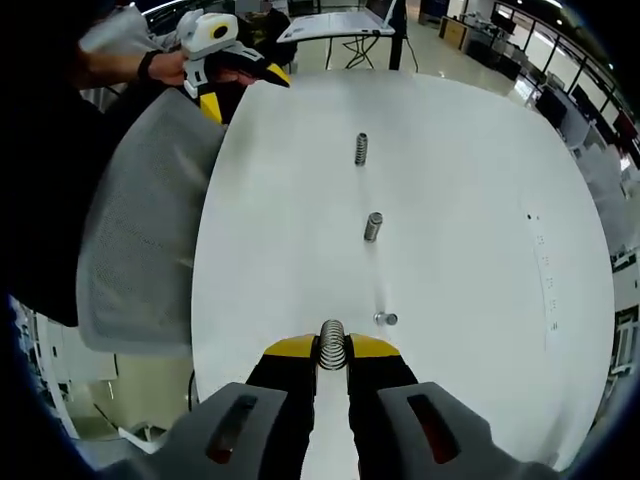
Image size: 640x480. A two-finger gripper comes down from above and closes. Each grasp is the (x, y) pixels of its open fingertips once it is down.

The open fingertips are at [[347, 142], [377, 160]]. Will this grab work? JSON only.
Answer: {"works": true}

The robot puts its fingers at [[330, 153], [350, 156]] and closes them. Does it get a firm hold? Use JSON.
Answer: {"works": false, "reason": "misses"}

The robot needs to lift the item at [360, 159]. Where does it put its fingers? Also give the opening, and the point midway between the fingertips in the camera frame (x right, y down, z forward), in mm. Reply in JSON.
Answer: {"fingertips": [[348, 149], [373, 152]], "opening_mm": 36, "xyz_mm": [46, -136, 284]}

